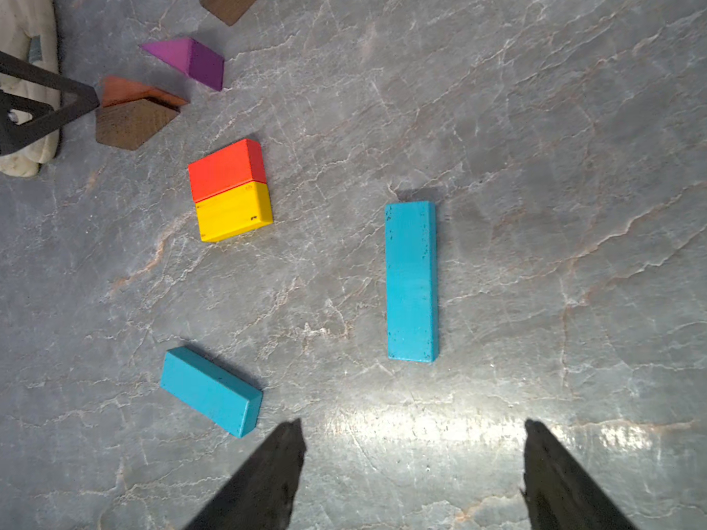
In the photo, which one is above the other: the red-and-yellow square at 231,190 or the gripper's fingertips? In the photo, the red-and-yellow square at 231,190 is above the gripper's fingertips.
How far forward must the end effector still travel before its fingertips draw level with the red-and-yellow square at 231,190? 0.182 meters ahead.
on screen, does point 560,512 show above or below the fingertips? Point 560,512 appears below the fingertips in the photo.
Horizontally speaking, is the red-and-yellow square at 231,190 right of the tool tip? Nope.
